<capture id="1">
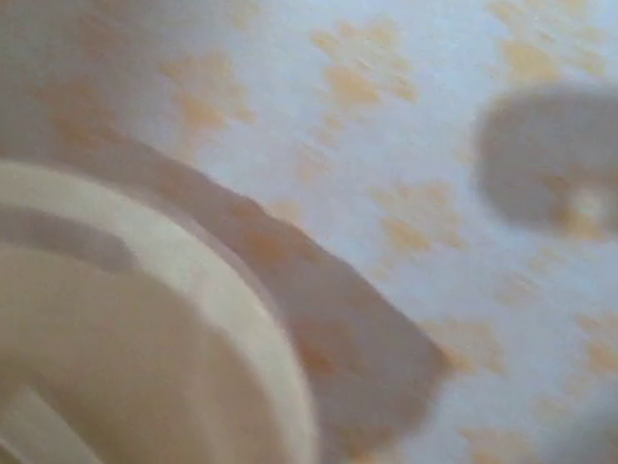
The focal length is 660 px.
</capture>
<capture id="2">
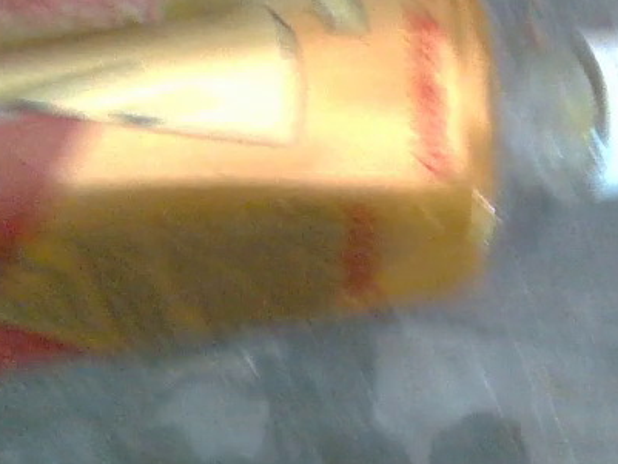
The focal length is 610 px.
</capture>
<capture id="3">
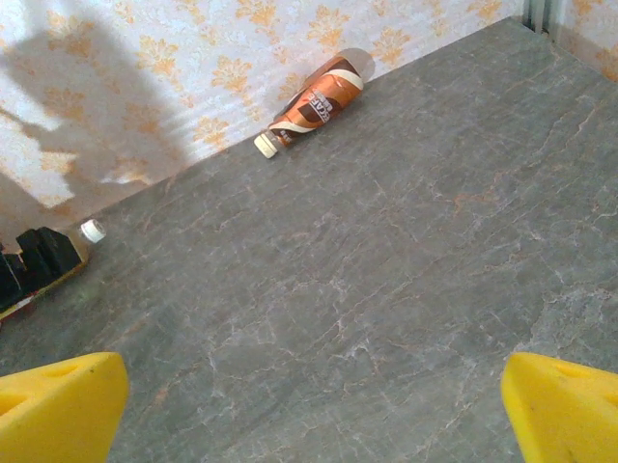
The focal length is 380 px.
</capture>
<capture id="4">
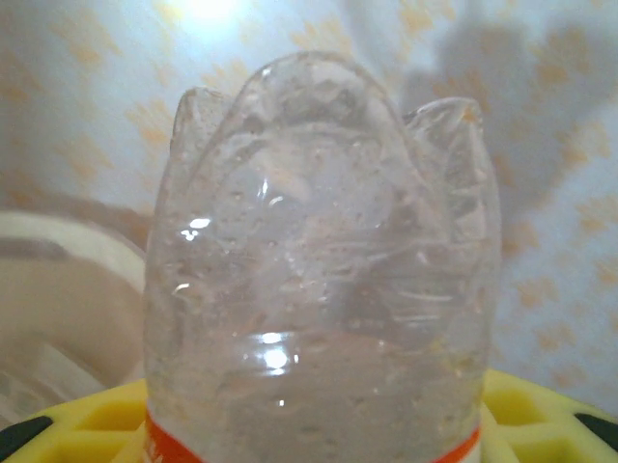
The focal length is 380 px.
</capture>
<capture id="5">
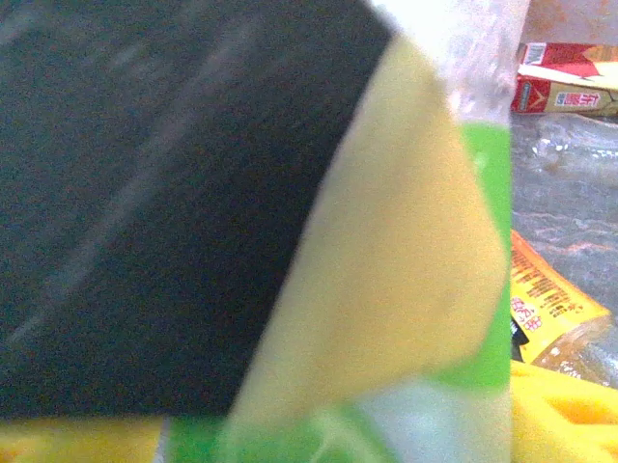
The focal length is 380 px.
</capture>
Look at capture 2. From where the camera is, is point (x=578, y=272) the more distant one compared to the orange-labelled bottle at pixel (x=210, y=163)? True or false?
true
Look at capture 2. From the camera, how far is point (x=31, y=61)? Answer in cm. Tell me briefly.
That's 9.3 centimeters.
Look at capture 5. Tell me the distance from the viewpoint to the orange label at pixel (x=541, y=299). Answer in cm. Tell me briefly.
Depth: 24.7 centimeters.
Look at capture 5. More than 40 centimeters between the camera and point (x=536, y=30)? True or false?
true
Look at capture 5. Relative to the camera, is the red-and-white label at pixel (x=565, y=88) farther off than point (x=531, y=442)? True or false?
true
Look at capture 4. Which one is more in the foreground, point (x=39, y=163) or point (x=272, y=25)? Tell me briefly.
Point (x=272, y=25).
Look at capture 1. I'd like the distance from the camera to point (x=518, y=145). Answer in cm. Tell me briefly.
About 34.1 centimeters.
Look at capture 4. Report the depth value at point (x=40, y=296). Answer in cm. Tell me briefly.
The camera is 41.8 centimeters from point (x=40, y=296).
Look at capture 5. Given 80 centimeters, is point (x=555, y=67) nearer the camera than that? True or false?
true
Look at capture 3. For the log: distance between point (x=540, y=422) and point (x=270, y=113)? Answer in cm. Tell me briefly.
My estimate is 54.1 centimeters.
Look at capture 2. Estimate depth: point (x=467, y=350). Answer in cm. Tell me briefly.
The camera is 14.2 centimeters from point (x=467, y=350).
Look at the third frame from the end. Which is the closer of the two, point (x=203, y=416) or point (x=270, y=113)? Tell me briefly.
Point (x=203, y=416), it seems.
